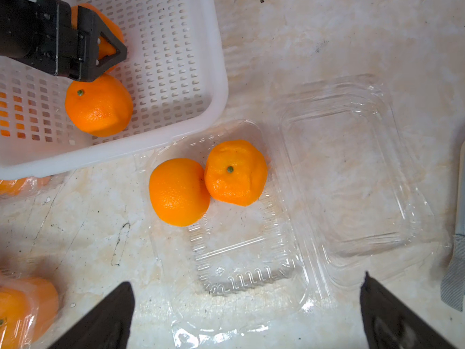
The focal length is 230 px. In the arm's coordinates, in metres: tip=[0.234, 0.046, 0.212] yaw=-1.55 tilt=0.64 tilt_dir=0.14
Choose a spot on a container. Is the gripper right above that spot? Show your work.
Container: pixel (277, 256)
Going straight down, the gripper lands at: (256, 238)
Offset right in the picture ≈ 0.026 m
Offset up in the picture ≈ -0.021 m
Picture right, in the arm's axes = (cos(yaw), sin(yaw)) = (cos(-1.55), sin(-1.55)) = (0.021, -1.000)
Picture up, in the arm's axes = (-sin(yaw), cos(yaw)) = (1.000, 0.021)
Move = offset right × picture right + offset up × picture up = 0.026 × (0.021, -1.000) + (-0.021) × (1.000, 0.021) = (-0.020, -0.026) m
New position = tip + move = (0.234, 0.046) + (-0.020, -0.026) = (0.214, 0.020) m
Length of the move = √((-0.020)² + (-0.026)²) = 0.033 m
Lined up (within 0.02 m)? 0.033 ≥ 0.02, so no
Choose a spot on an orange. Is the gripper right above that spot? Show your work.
Orange: pixel (179, 196)
Going straight down, the gripper lands at: (256, 238)
Offset right in the picture ≈ -0.084 m
Offset up in the picture ≈ 0.047 m
Picture right, in the arm's axes = (cos(yaw), sin(yaw)) = (cos(-1.55), sin(-1.55)) = (0.021, -1.000)
Picture up, in the arm's axes = (-sin(yaw), cos(yaw)) = (1.000, 0.021)
Move = offset right × picture right + offset up × picture up = -0.084 × (0.021, -1.000) + 0.047 × (1.000, 0.021) = (0.045, 0.085) m
New position = tip + move = (0.234, 0.046) + (0.045, 0.085) = (0.279, 0.131) m
Length of the move = √(0.045² + 0.085²) = 0.096 m
Lined up (within 0.02 m)? 0.096 ≥ 0.02, so no
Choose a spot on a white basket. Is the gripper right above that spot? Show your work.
White basket: pixel (156, 0)
Going straight down, the gripper lands at: (256, 238)
Offset right in the picture ≈ -0.155 m
Offset up in the picture ≈ 0.332 m
Picture right, in the arm's axes = (cos(yaw), sin(yaw)) = (cos(-1.55), sin(-1.55)) = (0.021, -1.000)
Picture up, in the arm's axes = (-sin(yaw), cos(yaw)) = (1.000, 0.021)
Move = offset right × picture right + offset up × picture up = -0.155 × (0.021, -1.000) + 0.332 × (1.000, 0.021) = (0.329, 0.162) m
New position = tip + move = (0.234, 0.046) + (0.329, 0.162) = (0.563, 0.208) m
Length of the move = √(0.329² + 0.162²) = 0.367 m
Lined up (within 0.02 m)? 0.367 ≥ 0.02, so no
